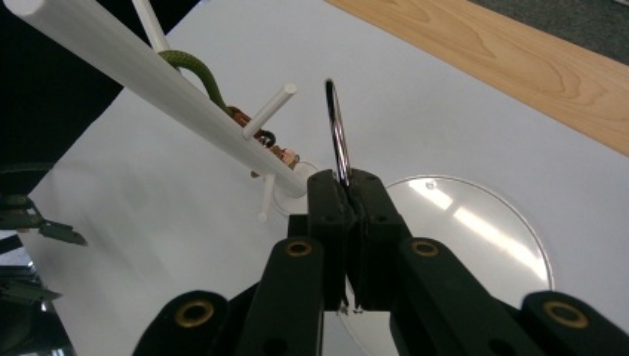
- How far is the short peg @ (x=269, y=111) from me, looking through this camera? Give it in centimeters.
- 18.5 cm
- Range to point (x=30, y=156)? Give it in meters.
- 0.456 m
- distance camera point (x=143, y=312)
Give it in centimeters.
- 35.3 cm
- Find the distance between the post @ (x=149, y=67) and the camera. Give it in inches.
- 5.4 in
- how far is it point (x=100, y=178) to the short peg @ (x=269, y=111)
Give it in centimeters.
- 36.0 cm
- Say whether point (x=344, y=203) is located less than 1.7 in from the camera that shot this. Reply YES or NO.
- NO
